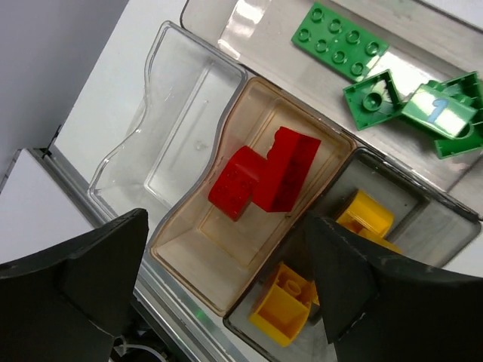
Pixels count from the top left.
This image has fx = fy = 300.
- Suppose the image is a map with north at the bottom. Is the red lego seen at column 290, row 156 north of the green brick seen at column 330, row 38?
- yes
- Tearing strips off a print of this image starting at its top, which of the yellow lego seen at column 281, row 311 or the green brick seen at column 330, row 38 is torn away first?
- the green brick
